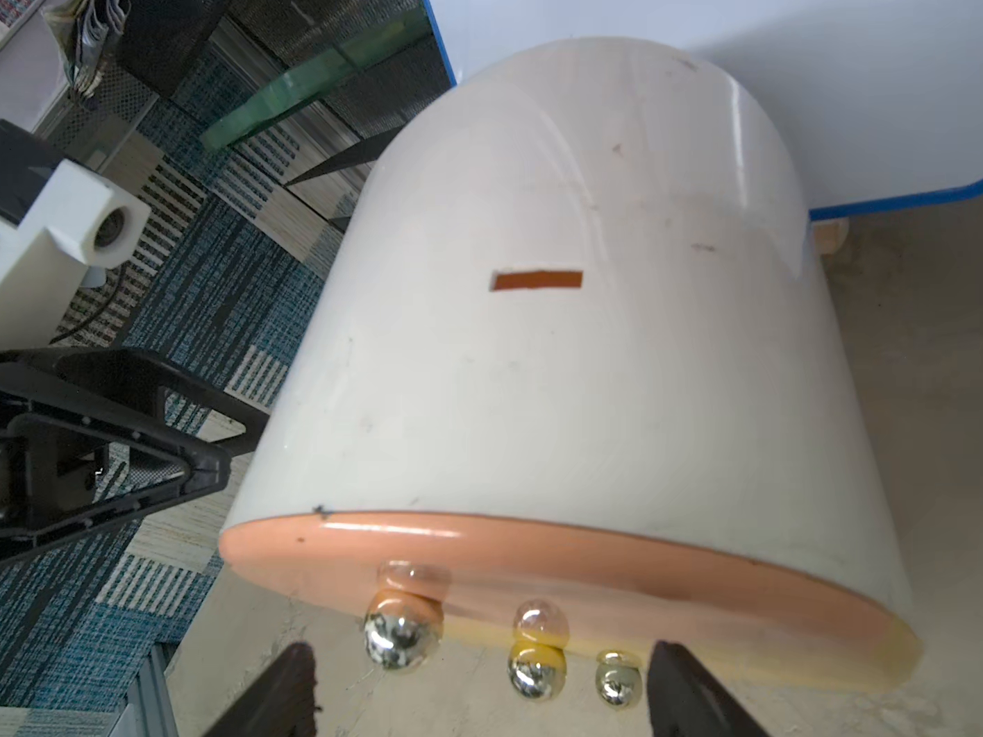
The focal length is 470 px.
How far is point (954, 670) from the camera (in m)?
0.21
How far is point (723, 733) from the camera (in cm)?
7.0
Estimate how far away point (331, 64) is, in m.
0.35
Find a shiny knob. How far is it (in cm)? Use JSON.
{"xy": [405, 620], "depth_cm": 12.9}
